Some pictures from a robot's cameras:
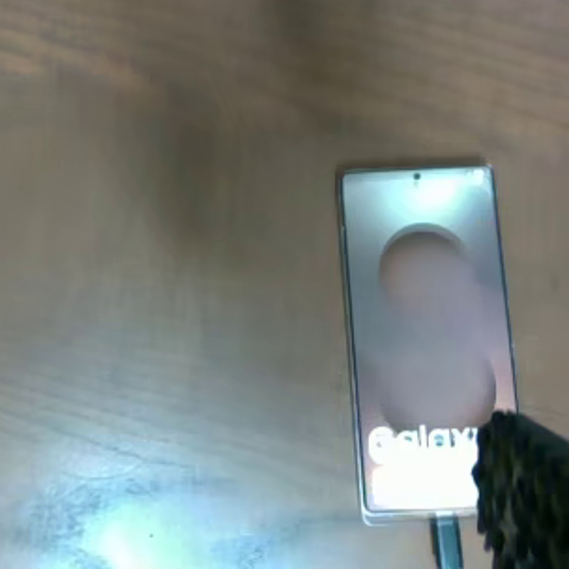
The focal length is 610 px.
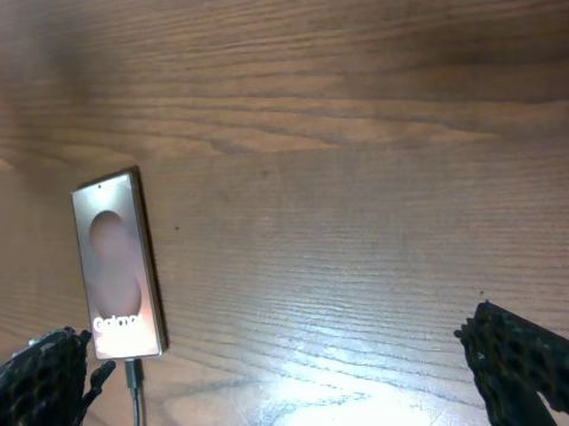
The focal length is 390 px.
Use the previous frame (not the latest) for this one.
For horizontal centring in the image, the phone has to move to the left.
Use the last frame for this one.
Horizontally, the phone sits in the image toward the left.
